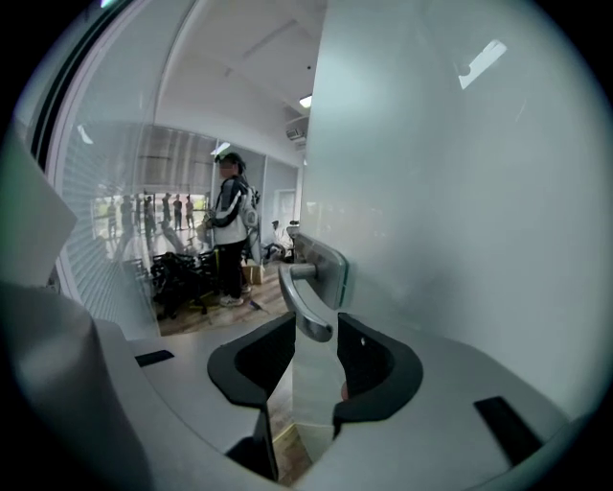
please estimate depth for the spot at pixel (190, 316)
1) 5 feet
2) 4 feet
2
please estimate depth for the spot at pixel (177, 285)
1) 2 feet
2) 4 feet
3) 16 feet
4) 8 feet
2
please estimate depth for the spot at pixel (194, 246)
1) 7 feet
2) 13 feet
1
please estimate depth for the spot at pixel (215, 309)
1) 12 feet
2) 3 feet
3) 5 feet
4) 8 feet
3
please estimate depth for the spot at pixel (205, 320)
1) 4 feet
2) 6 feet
1
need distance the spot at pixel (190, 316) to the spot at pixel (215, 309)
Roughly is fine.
1 foot
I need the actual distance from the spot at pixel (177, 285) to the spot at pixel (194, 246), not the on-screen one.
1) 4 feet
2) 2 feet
1
